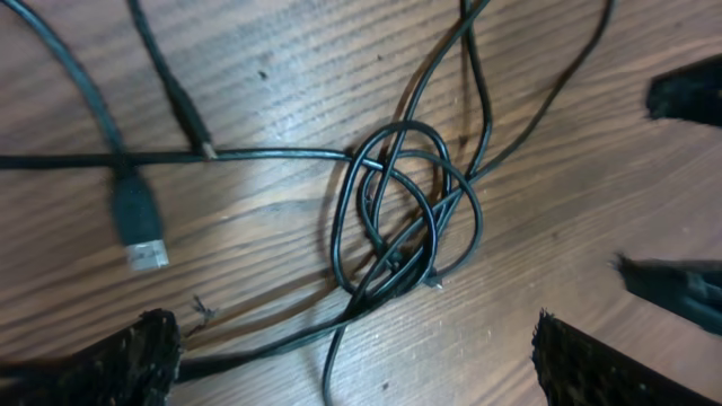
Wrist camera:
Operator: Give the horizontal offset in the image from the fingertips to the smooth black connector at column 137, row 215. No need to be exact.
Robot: left 9 cm
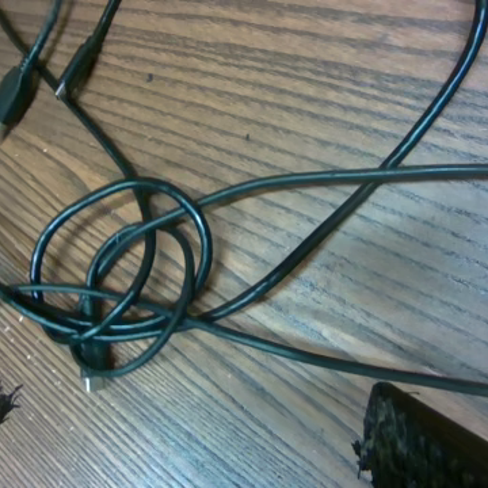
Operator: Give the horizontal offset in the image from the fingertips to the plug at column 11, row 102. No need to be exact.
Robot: left 9 cm
